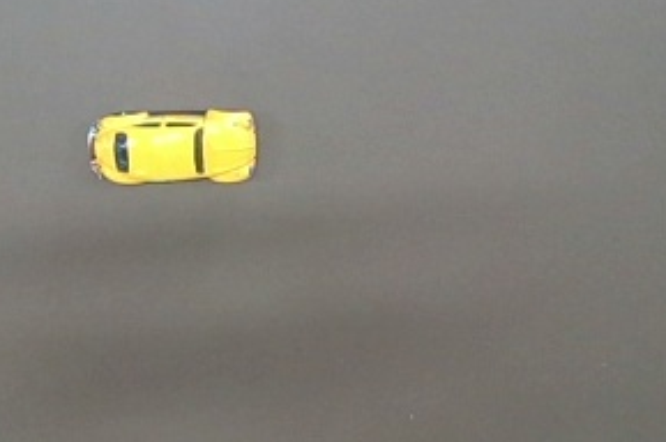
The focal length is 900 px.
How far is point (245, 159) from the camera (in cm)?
58.4
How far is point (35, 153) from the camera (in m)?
0.599
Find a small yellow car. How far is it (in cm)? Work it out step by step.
Location: (137, 146)
Endpoints: (88, 146), (256, 146)
Size in the image = 256 - 88 = 168 px
Real size ~ 10.9 cm
Distance from the camera = focal length * real size / size in the image = 900 * 10.9 / 168 = 58.4 cm
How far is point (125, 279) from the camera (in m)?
0.623
